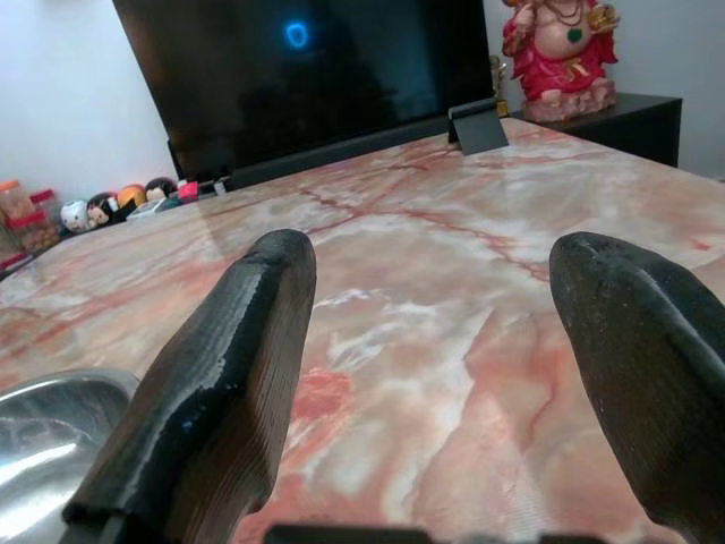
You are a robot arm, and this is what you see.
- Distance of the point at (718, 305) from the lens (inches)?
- 2.5 inches.
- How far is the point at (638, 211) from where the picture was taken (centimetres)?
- 36.5 centimetres.
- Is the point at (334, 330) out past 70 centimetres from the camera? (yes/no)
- No.
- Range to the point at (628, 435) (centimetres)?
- 7.3 centimetres.
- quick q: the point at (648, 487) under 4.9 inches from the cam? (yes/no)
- Yes.
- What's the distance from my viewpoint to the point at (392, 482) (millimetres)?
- 198 millimetres.
